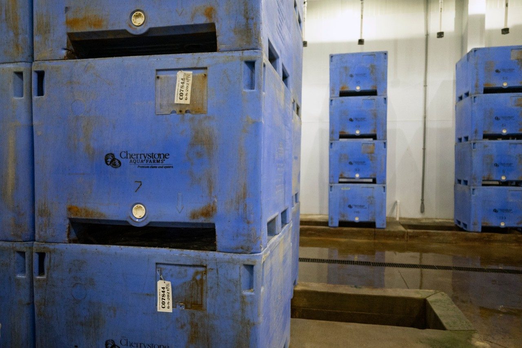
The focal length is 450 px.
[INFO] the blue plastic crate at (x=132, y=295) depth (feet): 8
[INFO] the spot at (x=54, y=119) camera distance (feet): 8
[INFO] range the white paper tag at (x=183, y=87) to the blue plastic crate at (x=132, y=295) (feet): 4
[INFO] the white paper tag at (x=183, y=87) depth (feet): 7
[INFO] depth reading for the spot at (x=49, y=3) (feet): 8
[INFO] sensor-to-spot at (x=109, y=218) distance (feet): 8
